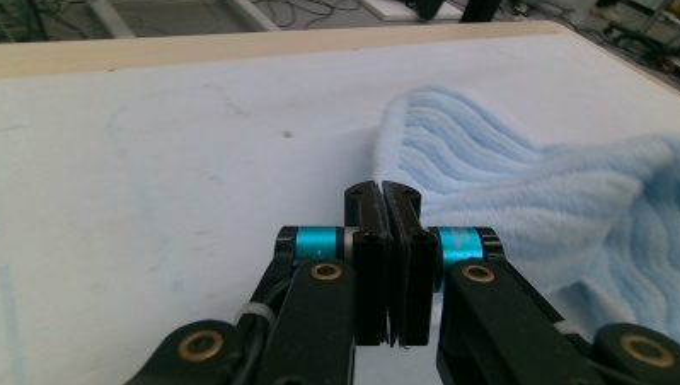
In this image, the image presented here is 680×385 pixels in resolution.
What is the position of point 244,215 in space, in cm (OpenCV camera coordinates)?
(-4.8, 1.2, 18.7)

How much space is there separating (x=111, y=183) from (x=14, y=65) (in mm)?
120

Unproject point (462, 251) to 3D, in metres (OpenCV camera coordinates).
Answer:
(0.028, 0.013, 0.084)

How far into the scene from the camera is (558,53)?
0.47 m

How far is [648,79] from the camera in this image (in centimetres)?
48.4

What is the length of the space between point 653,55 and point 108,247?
12.632 ft

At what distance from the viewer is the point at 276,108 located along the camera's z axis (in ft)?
0.83

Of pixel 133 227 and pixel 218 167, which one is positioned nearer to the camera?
pixel 133 227

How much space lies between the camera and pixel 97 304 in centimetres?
14.2

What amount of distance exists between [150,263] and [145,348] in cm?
3.7

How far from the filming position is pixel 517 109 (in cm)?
33.4

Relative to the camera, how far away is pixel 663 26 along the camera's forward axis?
3099 mm

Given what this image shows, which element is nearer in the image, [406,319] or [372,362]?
[406,319]

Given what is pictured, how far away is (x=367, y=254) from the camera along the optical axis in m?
0.08

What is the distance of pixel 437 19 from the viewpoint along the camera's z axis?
2228 millimetres

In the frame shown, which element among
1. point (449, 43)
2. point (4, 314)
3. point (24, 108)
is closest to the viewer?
point (4, 314)

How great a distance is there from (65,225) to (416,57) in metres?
0.32

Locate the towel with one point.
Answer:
(527,196)
